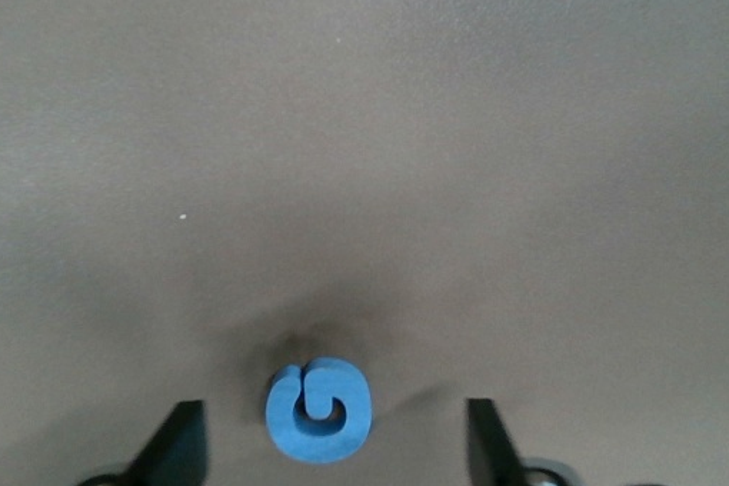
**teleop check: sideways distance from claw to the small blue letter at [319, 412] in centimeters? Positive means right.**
-0.5

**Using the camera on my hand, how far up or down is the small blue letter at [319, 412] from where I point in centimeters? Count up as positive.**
+0.2

